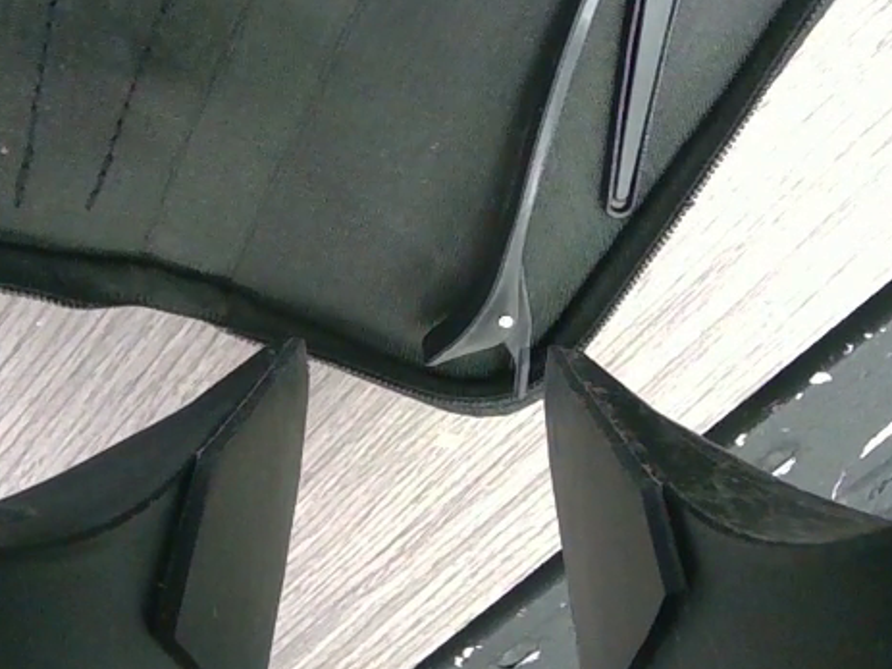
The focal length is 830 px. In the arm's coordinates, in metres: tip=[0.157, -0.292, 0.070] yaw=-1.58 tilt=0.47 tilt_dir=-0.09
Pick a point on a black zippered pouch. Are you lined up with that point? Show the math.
Black zippered pouch: pixel (189, 56)
Spot straight below the gripper: (413, 249)
Gap right in the image ≈ -0.044 m
Gap up in the image ≈ 0.048 m
Image right, in the arm's axes = (cos(yaw), sin(yaw)) = (cos(-1.58), sin(-1.58)) = (-0.009, -1.000)
Image up, in the arm's axes = (-sin(yaw), cos(yaw)) = (1.000, -0.009)
Move = gap right × image right + gap up × image up = -0.044 × (-0.009, -1.000) + 0.048 × (1.000, -0.009) = (0.048, 0.044) m
Target = tip + move = (0.157, -0.292) + (0.048, 0.044) = (0.205, -0.248) m
Distance to move = √(0.048² + 0.044²) = 0.065 m
Lined up (within 0.02 m)? 0.065 ≥ 0.02, so no
